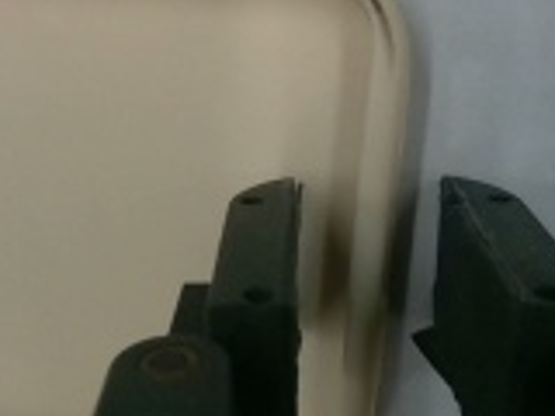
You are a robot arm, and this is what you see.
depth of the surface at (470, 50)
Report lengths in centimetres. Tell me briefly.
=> About 10.6 cm from the camera.
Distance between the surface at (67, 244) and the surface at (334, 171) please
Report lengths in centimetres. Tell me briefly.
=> Close to 4.5 cm.
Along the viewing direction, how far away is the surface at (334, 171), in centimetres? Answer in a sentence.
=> It's roughly 11.3 cm from the lens.
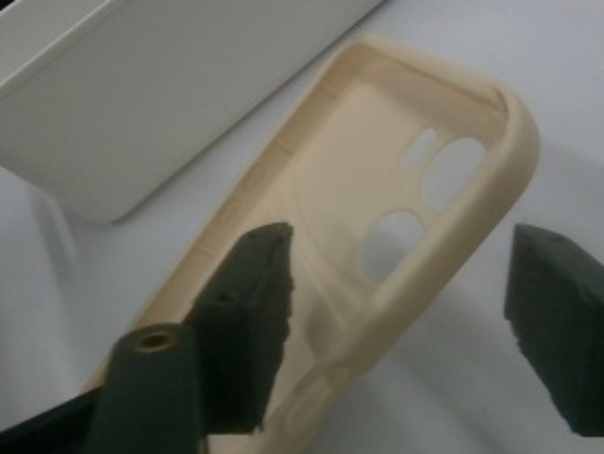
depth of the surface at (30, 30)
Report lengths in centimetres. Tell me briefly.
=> About 28.2 cm from the camera.
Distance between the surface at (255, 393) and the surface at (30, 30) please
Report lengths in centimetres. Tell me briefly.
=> Close to 28.8 cm.
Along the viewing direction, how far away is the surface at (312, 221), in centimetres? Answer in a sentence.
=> It's roughly 16.6 cm from the lens.
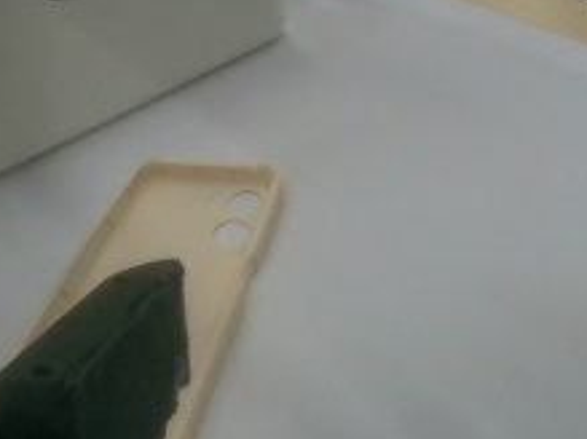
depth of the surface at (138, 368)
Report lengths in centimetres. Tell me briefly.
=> About 7.9 cm from the camera.
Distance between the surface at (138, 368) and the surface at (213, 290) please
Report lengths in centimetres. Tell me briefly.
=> Close to 17.8 cm.
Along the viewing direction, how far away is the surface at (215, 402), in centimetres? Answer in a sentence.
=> It's roughly 21.9 cm from the lens.
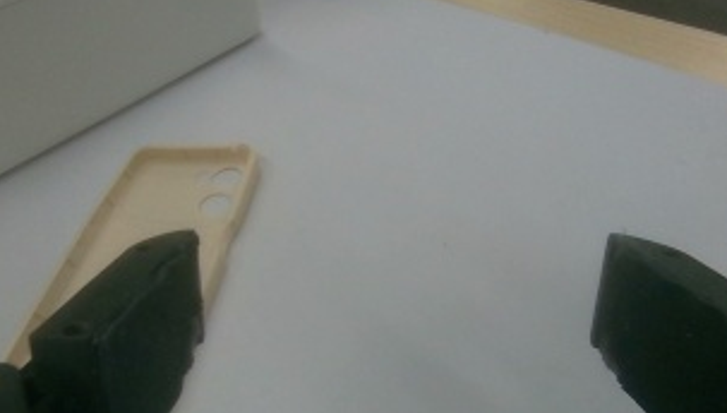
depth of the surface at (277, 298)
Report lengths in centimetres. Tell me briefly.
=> About 23.6 cm from the camera.
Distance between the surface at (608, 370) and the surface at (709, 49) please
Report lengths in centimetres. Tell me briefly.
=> Close to 28.7 cm.
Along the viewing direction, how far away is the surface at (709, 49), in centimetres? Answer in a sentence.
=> It's roughly 37.3 cm from the lens.
